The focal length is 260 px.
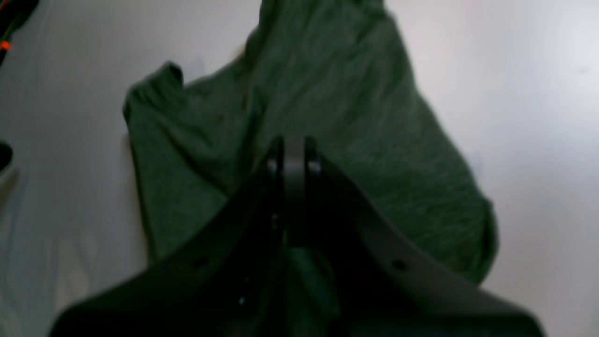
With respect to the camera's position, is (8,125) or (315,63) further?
(8,125)

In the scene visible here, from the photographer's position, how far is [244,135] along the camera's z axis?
199mm

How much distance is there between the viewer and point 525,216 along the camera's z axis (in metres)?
0.147

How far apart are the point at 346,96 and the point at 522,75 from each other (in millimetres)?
112

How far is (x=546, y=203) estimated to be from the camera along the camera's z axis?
0.143 m

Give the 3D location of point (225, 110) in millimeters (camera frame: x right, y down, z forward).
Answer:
(-62, -48, 211)

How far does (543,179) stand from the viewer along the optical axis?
0.146 m

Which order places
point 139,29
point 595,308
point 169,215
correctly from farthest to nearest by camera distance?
point 139,29 → point 169,215 → point 595,308

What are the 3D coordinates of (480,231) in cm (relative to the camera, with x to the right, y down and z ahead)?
(10.7, 3.7, 15.1)

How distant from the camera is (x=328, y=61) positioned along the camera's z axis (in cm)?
20.6

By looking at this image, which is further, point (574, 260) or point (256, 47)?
point (256, 47)

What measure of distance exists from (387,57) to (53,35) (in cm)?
48.2

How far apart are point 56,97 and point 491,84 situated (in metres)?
0.473

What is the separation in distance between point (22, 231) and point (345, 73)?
0.392m

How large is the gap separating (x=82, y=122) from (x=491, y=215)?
0.406m

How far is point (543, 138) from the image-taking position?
15.0 centimetres

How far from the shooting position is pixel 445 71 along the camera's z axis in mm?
178

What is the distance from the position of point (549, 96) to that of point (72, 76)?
0.488m

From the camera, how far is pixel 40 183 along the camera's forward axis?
29.7 cm

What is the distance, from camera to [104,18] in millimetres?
339

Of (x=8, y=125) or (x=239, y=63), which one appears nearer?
(x=239, y=63)

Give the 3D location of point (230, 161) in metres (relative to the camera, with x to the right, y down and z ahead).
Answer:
(-0.054, -0.006, 0.197)

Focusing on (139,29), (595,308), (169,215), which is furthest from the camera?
(139,29)
